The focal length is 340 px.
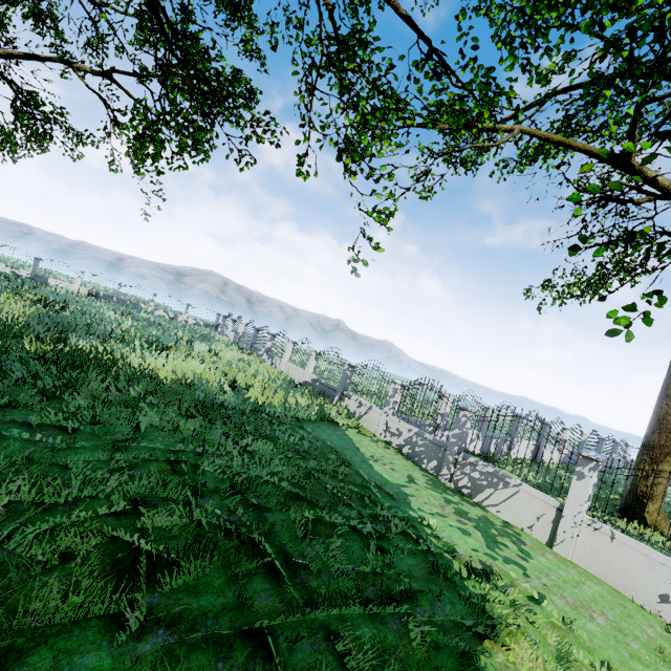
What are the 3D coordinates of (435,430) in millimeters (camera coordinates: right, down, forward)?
(4346, 4118, 14562)

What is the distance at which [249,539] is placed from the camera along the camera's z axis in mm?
4523

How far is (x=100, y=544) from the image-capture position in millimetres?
3689

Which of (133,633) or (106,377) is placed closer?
(133,633)

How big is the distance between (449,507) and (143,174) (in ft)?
53.4

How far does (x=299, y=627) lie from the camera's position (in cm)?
344

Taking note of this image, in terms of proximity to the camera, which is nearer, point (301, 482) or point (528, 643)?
point (528, 643)

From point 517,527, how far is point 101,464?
9.16 metres

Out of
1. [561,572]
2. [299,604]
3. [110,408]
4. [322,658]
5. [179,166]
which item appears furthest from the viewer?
[179,166]

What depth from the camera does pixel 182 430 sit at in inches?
297

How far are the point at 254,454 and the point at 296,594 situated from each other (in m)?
3.75

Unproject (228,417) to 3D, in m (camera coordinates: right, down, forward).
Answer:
(-3.02, 2.31, 9.43)

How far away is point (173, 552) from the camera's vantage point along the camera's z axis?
3.92 metres

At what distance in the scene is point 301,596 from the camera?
386cm

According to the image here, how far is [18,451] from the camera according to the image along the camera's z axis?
15.7 ft

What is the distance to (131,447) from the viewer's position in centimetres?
605

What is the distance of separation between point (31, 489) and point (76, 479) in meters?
0.50

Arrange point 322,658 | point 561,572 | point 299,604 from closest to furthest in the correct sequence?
point 322,658 < point 299,604 < point 561,572

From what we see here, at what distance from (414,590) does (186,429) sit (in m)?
5.40

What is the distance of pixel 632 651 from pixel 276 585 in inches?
206

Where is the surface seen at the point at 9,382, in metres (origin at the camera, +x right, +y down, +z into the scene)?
(-6.86, 0.98, 7.07)

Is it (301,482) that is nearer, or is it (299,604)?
(299,604)

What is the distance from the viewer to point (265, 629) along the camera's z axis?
10.7 feet
